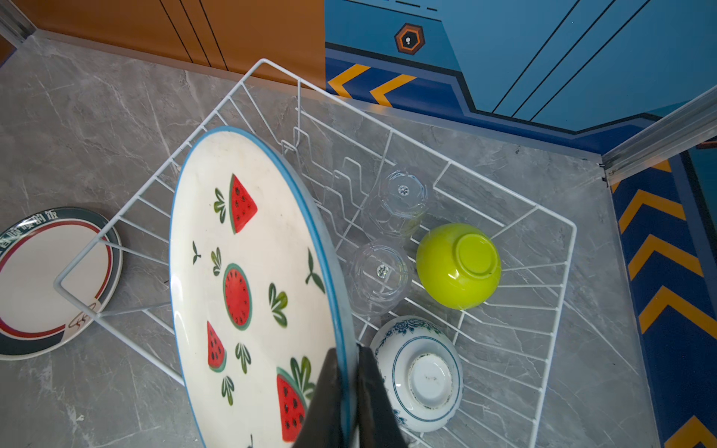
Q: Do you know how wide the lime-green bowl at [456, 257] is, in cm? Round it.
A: 10 centimetres
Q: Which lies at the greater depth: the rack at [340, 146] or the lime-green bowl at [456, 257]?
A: The rack
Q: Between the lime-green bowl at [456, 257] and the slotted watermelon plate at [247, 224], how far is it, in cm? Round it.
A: 25 centimetres
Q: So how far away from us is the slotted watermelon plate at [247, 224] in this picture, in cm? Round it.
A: 15 centimetres
